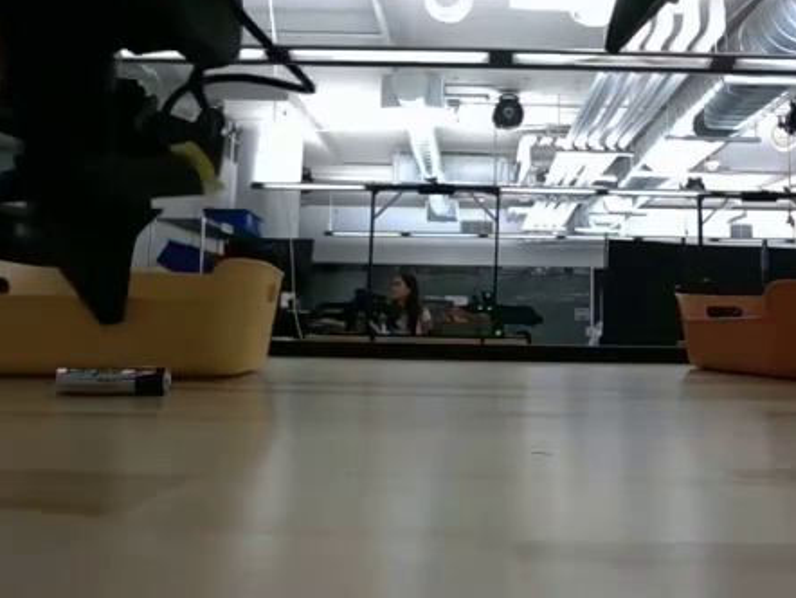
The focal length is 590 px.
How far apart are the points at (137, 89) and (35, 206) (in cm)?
9.4
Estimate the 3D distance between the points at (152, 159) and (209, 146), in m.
0.097
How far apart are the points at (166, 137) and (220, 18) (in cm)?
8.6
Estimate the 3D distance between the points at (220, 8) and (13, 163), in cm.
15.3
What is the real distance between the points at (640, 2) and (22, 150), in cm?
46.4
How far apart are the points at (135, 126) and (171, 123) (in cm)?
2.5
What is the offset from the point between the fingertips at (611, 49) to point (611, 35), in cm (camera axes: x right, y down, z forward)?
-0.2, -1.0, -0.8
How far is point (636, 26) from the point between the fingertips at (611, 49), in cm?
2.8
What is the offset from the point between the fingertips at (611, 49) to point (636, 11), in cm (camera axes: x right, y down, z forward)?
1.6, -2.4, -2.4
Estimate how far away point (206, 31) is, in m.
0.308
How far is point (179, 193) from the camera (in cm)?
30.5
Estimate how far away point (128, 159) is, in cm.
28.6
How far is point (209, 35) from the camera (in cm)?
31.1
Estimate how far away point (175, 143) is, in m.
0.369
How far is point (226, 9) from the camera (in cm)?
32.4
